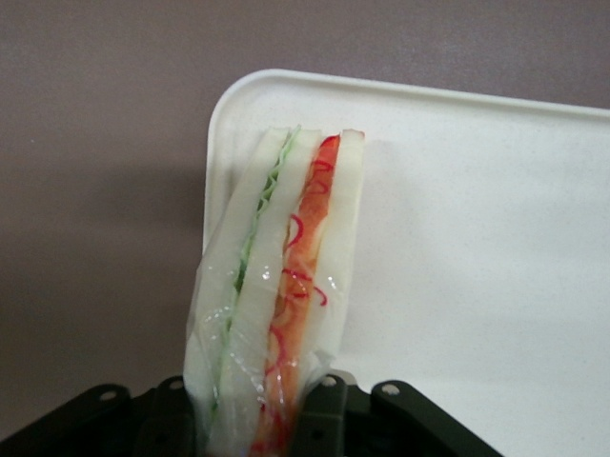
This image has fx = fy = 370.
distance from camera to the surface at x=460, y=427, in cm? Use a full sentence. The surface at x=460, y=427 sits 9.5 centimetres from the camera.
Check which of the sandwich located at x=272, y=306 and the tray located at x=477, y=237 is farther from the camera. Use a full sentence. From the camera's viewpoint, the farther of the sandwich located at x=272, y=306 and the tray located at x=477, y=237 is the tray.
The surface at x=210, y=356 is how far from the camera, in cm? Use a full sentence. The surface at x=210, y=356 appears at a camera distance of 11.3 centimetres.
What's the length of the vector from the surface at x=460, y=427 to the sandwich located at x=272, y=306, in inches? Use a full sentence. The Euclidean distance from the surface at x=460, y=427 to the sandwich located at x=272, y=306 measures 2.4 inches.
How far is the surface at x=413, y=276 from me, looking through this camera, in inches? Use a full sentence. From the viewpoint of this photo, the surface at x=413, y=276 is 8.3 inches away.
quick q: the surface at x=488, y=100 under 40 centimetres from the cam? Yes.
